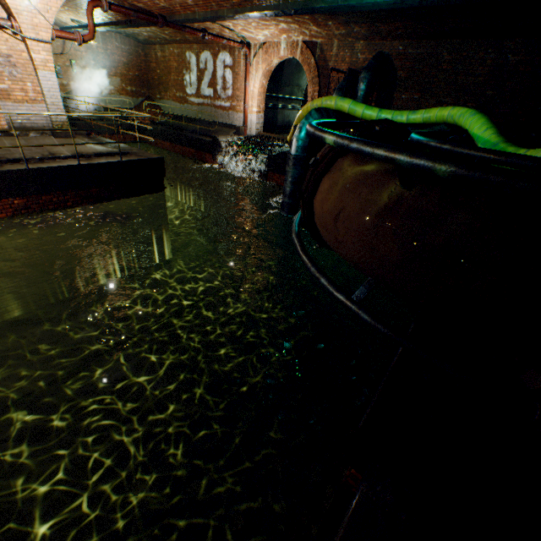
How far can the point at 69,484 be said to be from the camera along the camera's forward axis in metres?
5.95

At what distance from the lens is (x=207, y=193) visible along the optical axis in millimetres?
16469

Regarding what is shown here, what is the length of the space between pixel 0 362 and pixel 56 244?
143 inches

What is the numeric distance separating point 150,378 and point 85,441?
2041 mm

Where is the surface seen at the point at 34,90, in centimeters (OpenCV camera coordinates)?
(-728, -554, 834)

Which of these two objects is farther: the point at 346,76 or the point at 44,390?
the point at 346,76

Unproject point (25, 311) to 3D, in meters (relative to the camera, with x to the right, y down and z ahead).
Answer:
(-7.75, 1.30, 8.57)

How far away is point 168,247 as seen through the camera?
11.9 metres

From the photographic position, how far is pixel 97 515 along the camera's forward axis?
5566 millimetres

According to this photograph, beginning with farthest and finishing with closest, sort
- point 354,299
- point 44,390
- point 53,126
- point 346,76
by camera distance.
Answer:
point 346,76 → point 53,126 → point 44,390 → point 354,299

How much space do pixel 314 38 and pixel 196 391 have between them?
47.1 ft

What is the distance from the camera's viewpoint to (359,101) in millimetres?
10359

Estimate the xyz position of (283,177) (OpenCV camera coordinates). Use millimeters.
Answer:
(611, -4315, 12609)

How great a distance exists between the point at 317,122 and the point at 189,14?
1025cm

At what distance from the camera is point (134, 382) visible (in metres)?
8.13

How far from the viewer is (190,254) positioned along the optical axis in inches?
555

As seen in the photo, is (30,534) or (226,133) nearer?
(30,534)

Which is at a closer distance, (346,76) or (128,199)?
(128,199)

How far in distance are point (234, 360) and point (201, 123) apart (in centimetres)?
1533

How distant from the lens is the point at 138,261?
11.0 m

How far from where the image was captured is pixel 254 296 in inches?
477

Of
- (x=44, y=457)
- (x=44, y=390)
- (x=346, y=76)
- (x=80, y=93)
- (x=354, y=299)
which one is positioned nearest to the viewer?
(x=354, y=299)

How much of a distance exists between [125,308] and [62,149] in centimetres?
565
